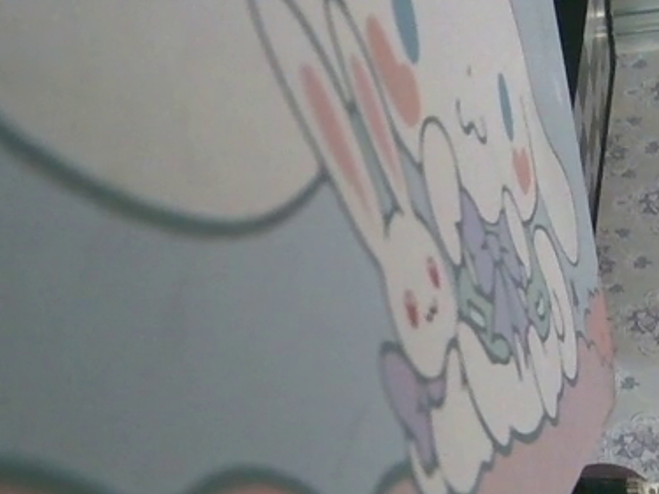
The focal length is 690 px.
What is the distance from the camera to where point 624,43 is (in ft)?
2.47

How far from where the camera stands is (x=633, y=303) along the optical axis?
679 mm

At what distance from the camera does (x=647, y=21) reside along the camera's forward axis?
73.4 centimetres

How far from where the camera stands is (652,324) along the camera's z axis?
666mm

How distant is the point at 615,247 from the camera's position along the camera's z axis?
2.301ft

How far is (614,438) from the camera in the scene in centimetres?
64.7

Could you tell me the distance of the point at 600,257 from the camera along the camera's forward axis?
70.6cm

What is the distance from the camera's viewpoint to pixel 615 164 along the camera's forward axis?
0.73 meters

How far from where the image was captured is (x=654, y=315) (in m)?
0.67
